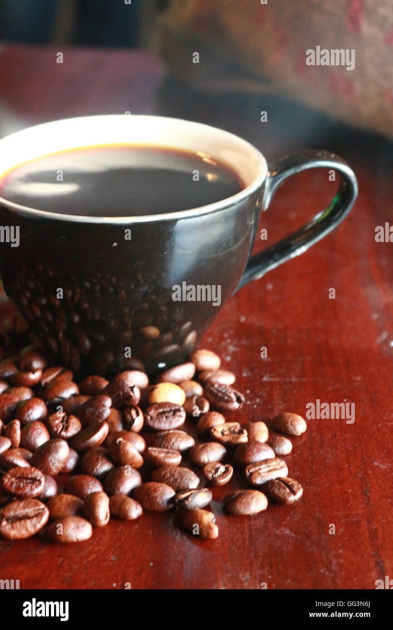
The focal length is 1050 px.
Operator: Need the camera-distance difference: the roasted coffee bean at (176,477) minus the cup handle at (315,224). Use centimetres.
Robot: -4.8 centimeters
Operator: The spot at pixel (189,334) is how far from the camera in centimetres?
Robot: 28.1 centimeters
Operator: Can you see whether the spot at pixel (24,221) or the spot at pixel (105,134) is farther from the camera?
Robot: the spot at pixel (105,134)
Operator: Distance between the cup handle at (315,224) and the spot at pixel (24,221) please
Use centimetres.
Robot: 8.7 centimeters
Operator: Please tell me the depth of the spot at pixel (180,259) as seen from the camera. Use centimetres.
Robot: 25.9 centimeters
